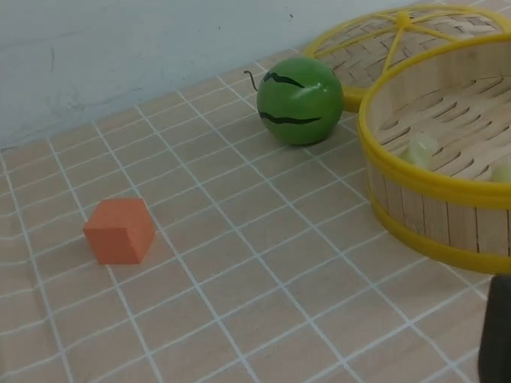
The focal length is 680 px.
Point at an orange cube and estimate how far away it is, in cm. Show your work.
Pixel: (118, 228)
Edge pixels: (83, 231), (154, 231)
Apparent size = 154 − 83 = 71 px
True size ≈ 5.3 cm
Distance = focal length × true size / apparent size = 680 × 5.3 / 71 = 50.8 cm
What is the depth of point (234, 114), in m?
0.680
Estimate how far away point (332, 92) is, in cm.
57.2
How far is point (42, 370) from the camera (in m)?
0.431
